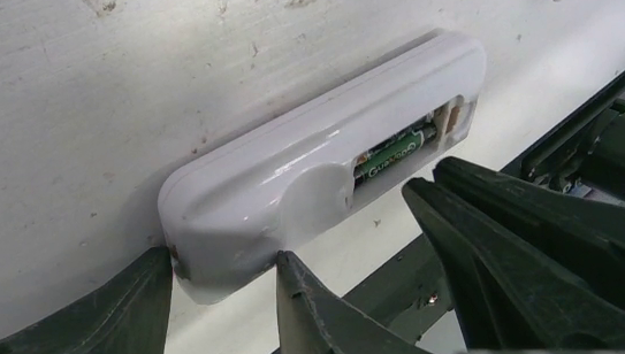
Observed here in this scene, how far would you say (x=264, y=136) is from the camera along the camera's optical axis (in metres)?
0.139

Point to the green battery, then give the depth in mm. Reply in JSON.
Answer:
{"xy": [393, 156], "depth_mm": 175}

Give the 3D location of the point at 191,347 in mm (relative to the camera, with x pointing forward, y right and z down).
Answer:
(180, -45, 64)

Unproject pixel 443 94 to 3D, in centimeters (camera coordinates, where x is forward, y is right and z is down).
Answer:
(17.7, 4.3, -2.7)

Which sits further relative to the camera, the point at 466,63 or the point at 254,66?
the point at 466,63

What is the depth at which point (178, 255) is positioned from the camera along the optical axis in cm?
13.1

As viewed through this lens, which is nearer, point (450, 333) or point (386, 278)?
point (386, 278)

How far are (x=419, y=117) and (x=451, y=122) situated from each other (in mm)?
24

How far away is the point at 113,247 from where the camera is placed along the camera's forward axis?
0.130 m

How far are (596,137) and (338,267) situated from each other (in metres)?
0.247

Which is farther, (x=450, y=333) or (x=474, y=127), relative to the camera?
(x=450, y=333)

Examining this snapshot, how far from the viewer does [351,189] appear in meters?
0.161

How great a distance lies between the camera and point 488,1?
210 millimetres

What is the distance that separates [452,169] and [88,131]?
0.114 metres

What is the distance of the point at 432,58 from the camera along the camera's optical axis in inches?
6.81

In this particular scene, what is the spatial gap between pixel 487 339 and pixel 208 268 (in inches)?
3.26

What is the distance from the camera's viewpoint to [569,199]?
0.476 ft

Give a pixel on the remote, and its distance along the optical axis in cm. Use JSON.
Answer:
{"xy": [295, 176], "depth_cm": 14.1}

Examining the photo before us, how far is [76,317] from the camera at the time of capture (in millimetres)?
83
